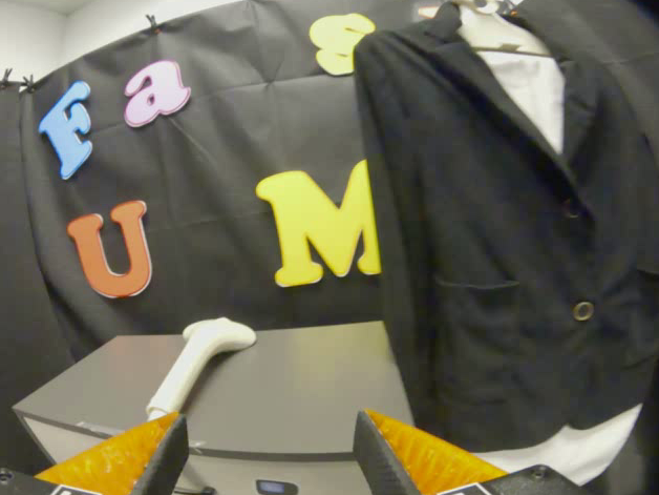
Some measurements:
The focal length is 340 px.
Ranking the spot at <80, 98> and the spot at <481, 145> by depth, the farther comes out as the spot at <80, 98>.
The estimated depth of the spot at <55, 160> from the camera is 29.7 inches.
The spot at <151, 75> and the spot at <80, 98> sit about 9.8 inches from each other.
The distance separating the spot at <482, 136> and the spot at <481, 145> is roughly 0.5 inches.
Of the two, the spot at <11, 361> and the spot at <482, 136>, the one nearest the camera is the spot at <482, 136>.
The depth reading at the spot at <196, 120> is 30.7 inches.
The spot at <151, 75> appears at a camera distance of 29.4 inches.
